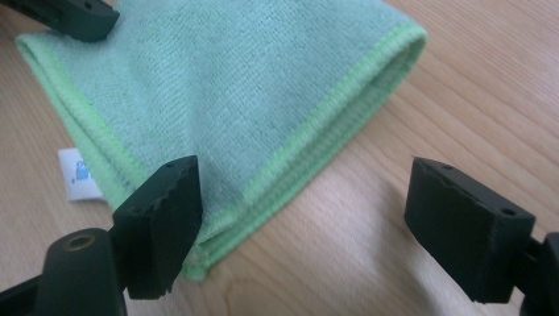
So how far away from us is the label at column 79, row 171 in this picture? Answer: 10.2 cm
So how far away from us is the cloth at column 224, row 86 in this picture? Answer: 10.1 cm
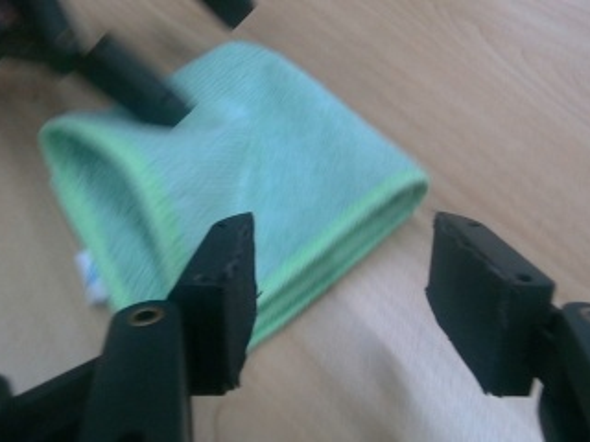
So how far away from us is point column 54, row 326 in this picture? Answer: 16.4 cm
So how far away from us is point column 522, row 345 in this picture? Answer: 7.1 cm
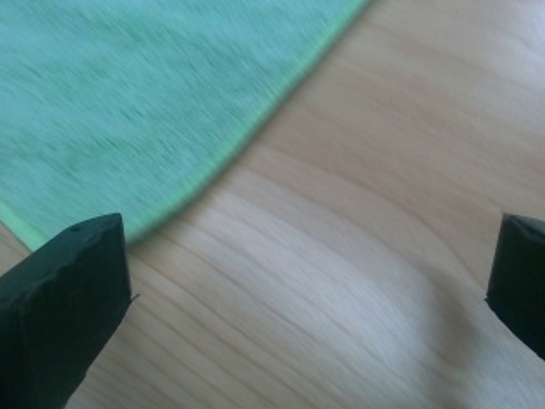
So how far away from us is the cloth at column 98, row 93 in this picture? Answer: 15.1 cm
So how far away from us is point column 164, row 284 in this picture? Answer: 11.5 cm
